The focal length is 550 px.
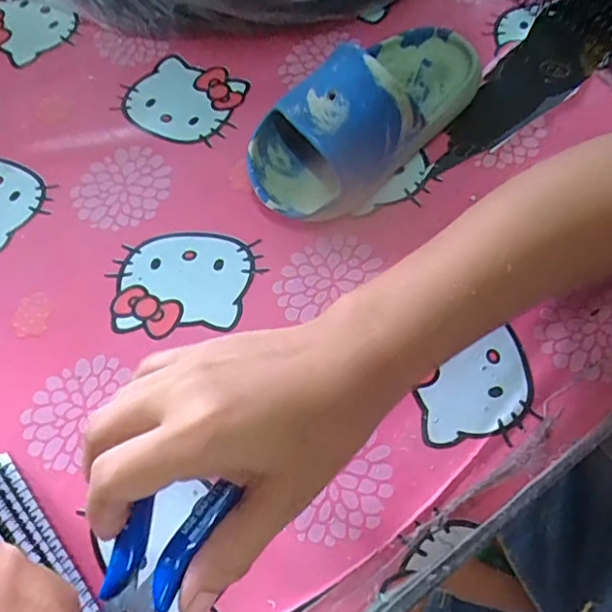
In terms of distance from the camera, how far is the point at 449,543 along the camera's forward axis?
10.78 inches

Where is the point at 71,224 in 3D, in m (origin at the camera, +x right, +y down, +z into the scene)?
(-0.156, -0.054, 0.364)

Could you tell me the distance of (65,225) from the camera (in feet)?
1.20

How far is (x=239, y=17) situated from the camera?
1.281 ft

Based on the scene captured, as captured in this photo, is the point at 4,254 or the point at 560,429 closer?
the point at 560,429

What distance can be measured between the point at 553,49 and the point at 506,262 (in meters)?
0.21

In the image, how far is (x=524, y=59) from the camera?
0.38 m

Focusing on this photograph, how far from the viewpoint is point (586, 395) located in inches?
11.68

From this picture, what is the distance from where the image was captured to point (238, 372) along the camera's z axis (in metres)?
0.21

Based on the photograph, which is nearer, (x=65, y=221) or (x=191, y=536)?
(x=191, y=536)

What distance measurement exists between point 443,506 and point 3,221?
328 millimetres

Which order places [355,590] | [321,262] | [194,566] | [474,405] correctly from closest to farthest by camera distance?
[194,566], [355,590], [474,405], [321,262]

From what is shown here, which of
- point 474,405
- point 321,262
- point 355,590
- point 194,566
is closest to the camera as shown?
point 194,566

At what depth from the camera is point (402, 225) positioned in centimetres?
35.1

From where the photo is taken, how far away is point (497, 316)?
24.3 centimetres

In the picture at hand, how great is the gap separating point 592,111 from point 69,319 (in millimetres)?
368

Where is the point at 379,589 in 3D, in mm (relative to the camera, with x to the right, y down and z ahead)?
(36, 138, 267)

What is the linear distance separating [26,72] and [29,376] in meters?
0.24

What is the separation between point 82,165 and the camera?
38.1 centimetres

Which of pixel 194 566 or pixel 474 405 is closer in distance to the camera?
pixel 194 566

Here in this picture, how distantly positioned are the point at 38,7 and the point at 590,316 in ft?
1.55

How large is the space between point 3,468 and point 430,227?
28.3 centimetres

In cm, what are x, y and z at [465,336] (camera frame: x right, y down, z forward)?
(6.9, 1.3, 23.8)
